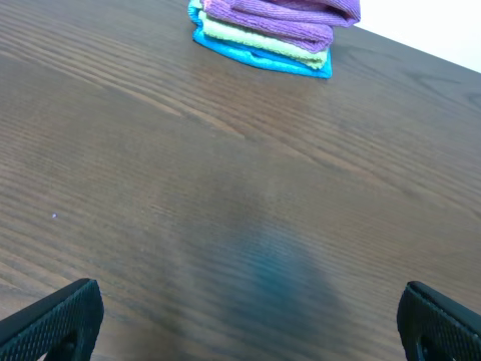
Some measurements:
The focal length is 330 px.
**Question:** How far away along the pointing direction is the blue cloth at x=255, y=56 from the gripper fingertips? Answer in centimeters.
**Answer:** Approx. 33.3 centimeters

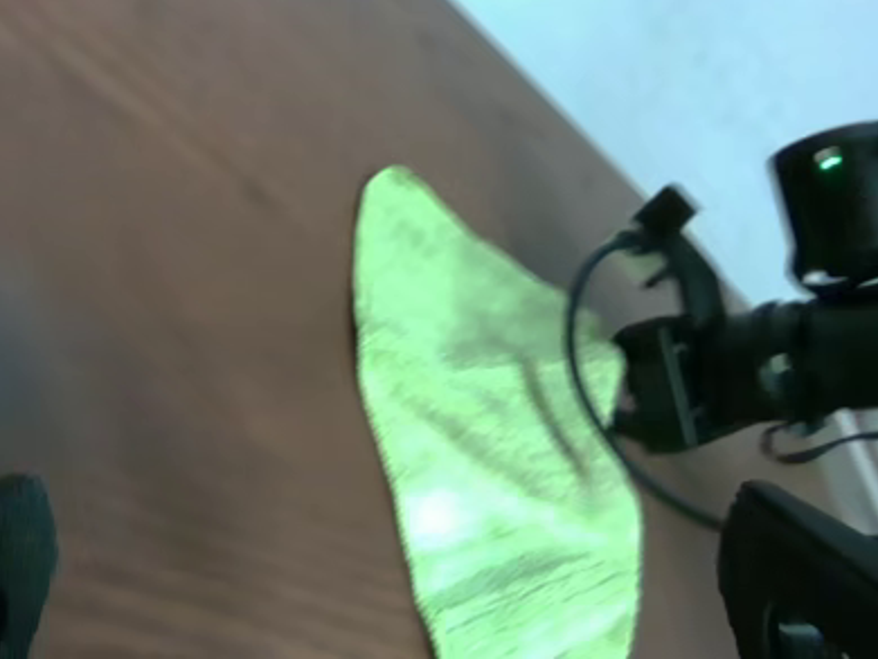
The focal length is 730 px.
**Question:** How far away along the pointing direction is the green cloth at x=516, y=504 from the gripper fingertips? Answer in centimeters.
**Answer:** Approx. 20.0 centimeters

